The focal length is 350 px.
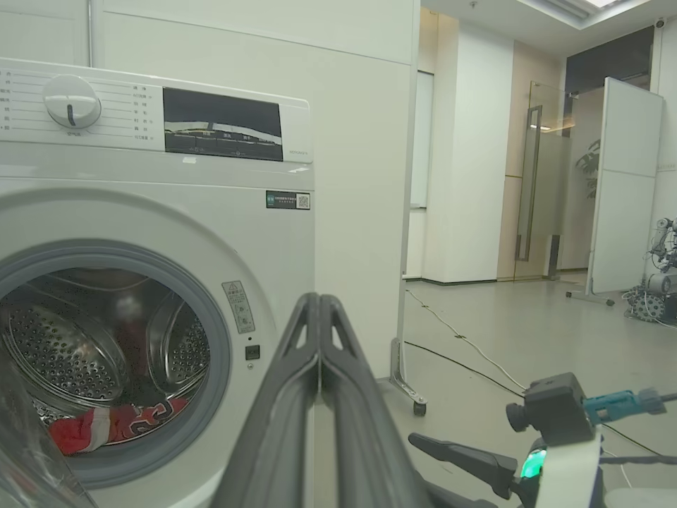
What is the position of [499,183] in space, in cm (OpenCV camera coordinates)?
(172.8, -74.9, 370.2)

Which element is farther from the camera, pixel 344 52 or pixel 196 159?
pixel 344 52

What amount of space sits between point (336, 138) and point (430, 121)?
2897 millimetres

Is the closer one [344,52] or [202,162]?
[202,162]

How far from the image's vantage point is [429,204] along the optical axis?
12.108 ft

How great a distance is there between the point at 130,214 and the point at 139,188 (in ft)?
0.106

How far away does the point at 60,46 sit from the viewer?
2.216 ft

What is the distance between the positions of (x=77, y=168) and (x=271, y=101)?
0.228m

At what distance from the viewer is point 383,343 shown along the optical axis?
1.259 metres

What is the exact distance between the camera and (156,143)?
1.146ft

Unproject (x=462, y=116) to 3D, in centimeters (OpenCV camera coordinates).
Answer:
(123.8, -136.8, 342.1)

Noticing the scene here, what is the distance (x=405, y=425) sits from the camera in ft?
3.836

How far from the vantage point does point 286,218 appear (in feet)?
1.456

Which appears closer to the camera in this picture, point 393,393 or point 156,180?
point 156,180

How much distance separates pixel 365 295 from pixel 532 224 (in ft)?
11.158

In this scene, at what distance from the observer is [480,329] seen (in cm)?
223.1

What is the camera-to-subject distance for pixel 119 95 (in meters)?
0.328

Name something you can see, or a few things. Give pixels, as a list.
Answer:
- metal frame leg [406,380]
